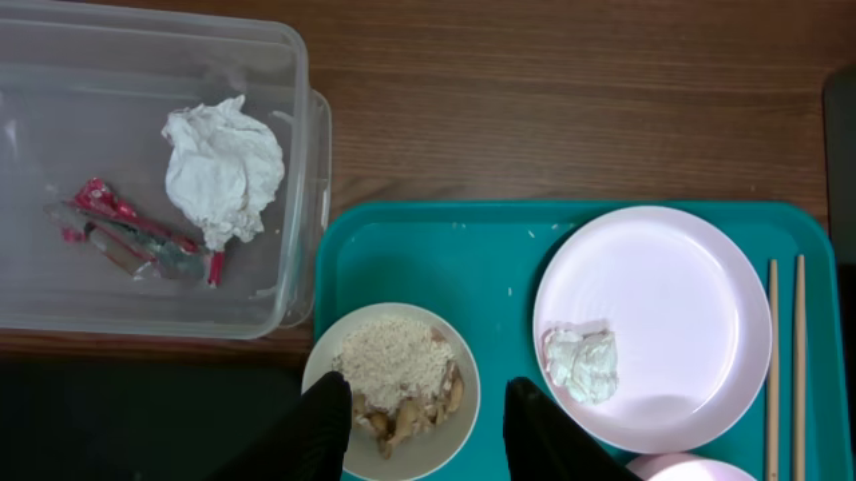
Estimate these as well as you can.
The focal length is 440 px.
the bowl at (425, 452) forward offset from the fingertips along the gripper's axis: 13.6 cm
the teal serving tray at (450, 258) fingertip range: 25.2 cm
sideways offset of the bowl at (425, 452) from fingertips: left 0.3 cm
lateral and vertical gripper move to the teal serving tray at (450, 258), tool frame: right 1.5 cm; down 9.2 cm
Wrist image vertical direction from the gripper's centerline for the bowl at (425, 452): down
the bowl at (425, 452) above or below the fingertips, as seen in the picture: below
